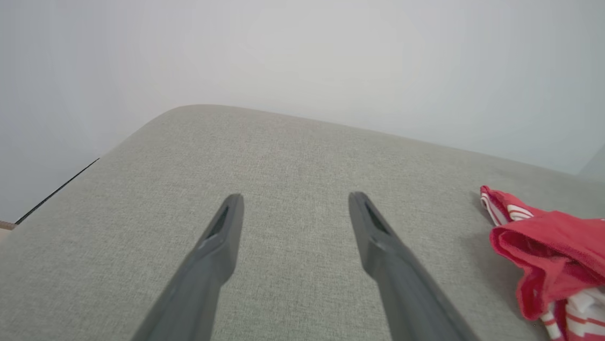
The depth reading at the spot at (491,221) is 12 in.
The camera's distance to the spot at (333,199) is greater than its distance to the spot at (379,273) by 9 in.
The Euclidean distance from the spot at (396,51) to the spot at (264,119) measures 13 in.
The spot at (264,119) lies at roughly 18 in from the camera.
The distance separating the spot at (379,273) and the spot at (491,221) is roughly 12 in.
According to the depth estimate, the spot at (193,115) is 18 in from the camera.
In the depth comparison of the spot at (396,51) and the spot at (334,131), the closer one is the spot at (334,131).
